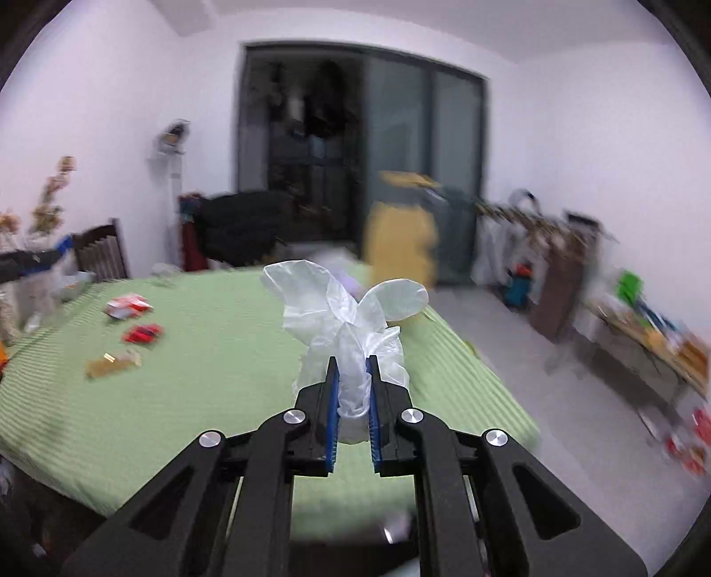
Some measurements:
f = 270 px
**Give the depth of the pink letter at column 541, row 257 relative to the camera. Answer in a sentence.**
This image doesn't seem to have a pink letter in it.

**What is the direct line distance between the spot at pixel column 316, row 76 and the spot at pixel column 445, row 134? Tell me briefly.**
approx 150.6 centimeters

